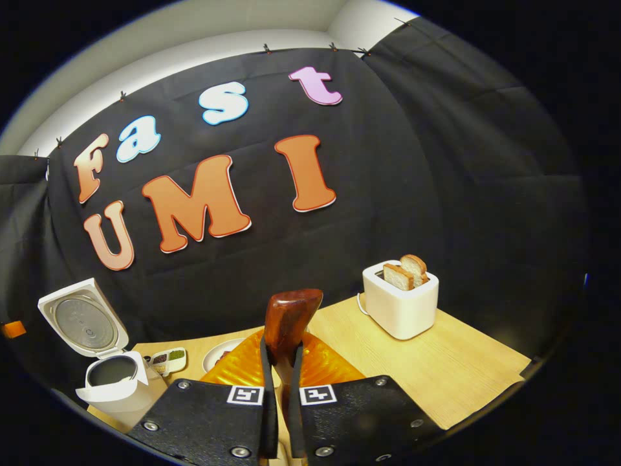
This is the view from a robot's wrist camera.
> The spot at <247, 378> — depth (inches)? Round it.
3 inches.
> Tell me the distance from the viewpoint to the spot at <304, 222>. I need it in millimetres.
Maybe 711 millimetres.
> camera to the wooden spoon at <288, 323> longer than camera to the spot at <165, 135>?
No
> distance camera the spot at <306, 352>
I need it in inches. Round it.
That's 4 inches.
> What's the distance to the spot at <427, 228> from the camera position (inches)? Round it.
That's 31 inches.
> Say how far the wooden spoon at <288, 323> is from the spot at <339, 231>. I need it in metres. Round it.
About 0.65 metres.
